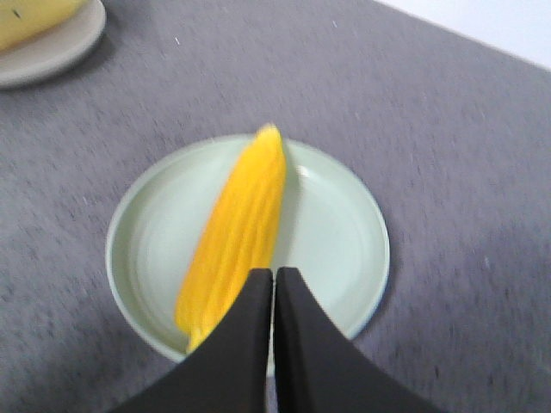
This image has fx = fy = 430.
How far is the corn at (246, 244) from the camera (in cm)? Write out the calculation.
Physical size ~ 4.8 cm
Edges: (205, 227), (271, 255)
Size in pixels = sqrt((271 - 205)**2 + (255 - 227)**2) = 72 px
Depth = focal length * physical size / size in pixels = 430 * 4.8 / 72 = 28.7 cm
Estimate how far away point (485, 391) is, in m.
0.259
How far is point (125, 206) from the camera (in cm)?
30.3
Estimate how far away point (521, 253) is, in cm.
32.0
